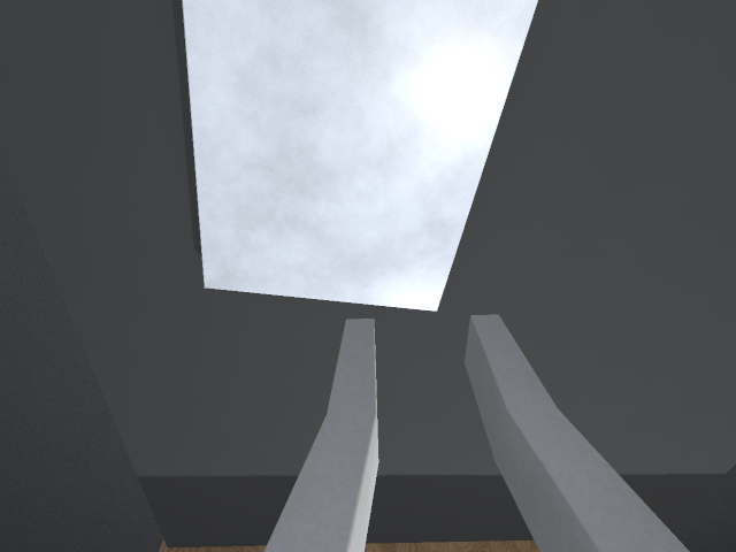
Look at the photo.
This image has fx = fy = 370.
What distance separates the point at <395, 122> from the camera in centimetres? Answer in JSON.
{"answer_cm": 27.5}
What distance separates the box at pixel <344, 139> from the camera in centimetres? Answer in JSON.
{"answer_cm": 27.9}
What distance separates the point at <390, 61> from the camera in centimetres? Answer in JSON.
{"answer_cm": 25.4}
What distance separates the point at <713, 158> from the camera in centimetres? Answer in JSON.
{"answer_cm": 33.0}
